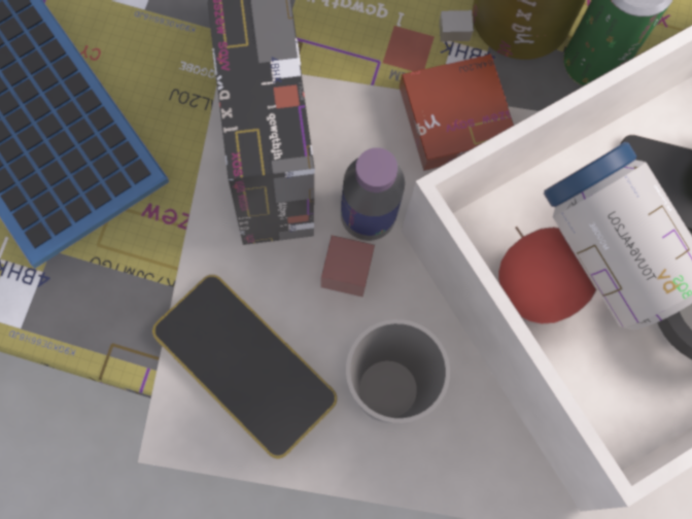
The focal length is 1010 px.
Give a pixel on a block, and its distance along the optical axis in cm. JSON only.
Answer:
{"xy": [455, 26], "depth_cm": 86.7}

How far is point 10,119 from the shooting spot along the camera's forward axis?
2.726 ft

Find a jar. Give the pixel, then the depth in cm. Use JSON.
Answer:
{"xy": [629, 239], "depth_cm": 69.6}

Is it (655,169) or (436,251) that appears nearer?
(436,251)

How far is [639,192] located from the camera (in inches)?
27.51

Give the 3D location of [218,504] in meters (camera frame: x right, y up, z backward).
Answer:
(-0.193, -0.372, -1.533)

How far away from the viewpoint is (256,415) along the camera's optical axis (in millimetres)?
782

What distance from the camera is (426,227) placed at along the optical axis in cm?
75.6

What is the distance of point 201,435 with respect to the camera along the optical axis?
78.4 cm

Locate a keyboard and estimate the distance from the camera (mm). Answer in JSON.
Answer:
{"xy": [22, 114], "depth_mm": 832}

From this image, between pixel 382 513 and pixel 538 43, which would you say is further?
pixel 382 513

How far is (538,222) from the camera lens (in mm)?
837

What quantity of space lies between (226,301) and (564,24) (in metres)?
0.354

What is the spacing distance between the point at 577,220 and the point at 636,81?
141mm

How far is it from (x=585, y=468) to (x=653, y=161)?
280mm

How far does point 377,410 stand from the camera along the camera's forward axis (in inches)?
31.12

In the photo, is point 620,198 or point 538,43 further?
point 538,43

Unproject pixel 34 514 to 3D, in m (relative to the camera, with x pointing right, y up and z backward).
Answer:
(-0.472, -0.386, -1.519)

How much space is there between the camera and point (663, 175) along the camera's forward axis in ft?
2.766

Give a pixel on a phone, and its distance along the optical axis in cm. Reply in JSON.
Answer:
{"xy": [245, 366], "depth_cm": 79.2}

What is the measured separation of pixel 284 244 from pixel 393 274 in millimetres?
92
